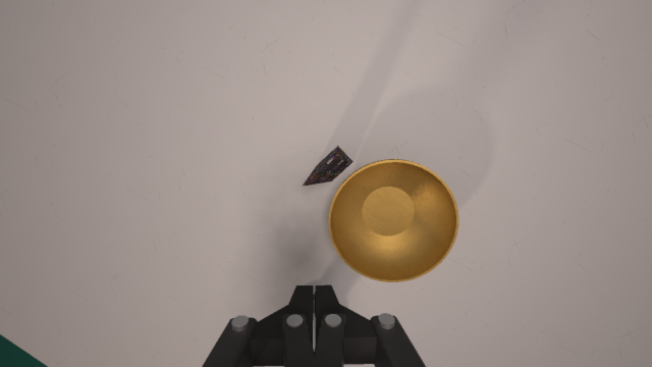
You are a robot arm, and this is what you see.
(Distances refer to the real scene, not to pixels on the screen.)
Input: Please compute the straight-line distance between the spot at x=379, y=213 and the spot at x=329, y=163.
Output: approximately 0.168 m
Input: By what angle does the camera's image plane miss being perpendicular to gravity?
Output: approximately 13 degrees
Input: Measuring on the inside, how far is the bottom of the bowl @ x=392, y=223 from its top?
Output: approximately 0.053 m
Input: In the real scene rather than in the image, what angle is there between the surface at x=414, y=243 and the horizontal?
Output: approximately 33 degrees
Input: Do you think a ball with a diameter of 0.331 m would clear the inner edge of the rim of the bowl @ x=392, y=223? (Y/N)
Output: N
